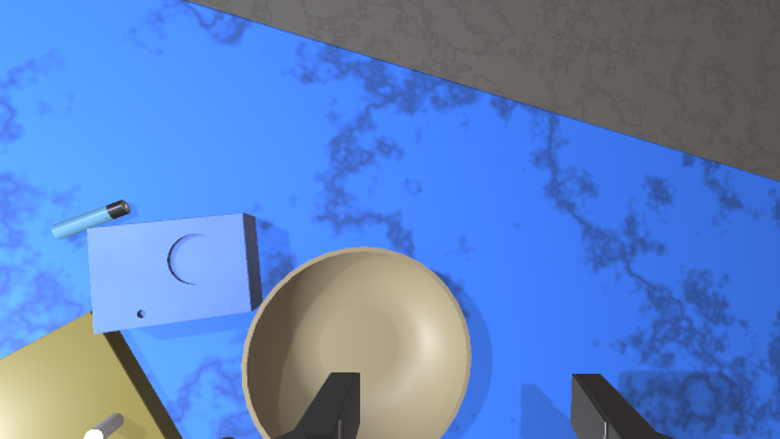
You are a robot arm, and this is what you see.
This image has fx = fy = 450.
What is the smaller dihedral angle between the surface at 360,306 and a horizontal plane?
2 deg

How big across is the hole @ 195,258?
3.1 cm

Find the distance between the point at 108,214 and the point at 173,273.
7.0 cm

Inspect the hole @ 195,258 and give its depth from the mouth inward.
0.5 cm

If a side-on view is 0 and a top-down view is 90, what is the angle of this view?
83 deg

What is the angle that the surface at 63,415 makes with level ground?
0 deg

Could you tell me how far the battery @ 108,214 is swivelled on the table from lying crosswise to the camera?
24 deg

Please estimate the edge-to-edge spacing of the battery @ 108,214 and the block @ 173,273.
0.7 cm

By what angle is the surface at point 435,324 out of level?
47 deg

